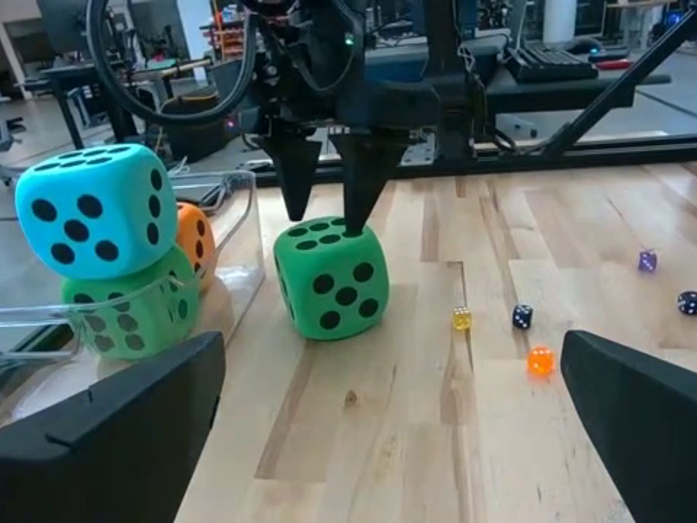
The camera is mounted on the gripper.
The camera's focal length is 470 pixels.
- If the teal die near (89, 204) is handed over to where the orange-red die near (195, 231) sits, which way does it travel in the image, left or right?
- Right.
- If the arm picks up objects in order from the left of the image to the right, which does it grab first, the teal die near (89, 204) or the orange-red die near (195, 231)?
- The teal die.
